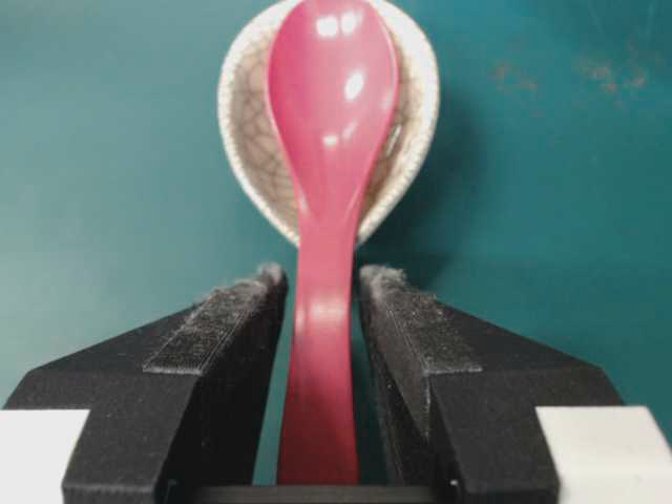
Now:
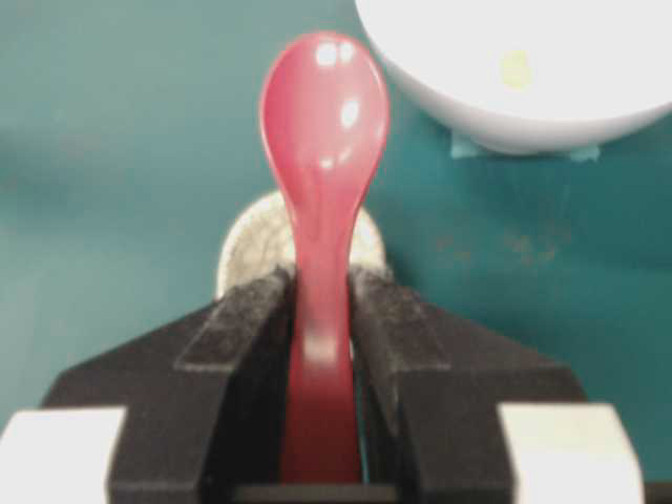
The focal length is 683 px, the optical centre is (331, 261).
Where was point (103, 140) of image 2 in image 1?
out of view
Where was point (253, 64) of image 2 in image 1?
out of view
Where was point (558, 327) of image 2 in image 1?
[656, 162]
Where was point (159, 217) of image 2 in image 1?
[144, 54]
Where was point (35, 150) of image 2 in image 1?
out of view
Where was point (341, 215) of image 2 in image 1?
moved
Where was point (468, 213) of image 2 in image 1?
[533, 37]
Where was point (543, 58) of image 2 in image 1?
out of view
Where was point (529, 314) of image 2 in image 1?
[619, 149]
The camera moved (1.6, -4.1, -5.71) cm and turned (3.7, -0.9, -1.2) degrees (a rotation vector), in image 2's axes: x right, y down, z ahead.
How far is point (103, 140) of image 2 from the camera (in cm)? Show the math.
Same point in image 1: out of view, so can't triangulate
Estimated depth ~ 34.0 cm
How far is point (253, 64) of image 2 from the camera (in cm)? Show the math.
Same point in image 1: out of view, so can't triangulate
Estimated depth ~ 36.1 cm
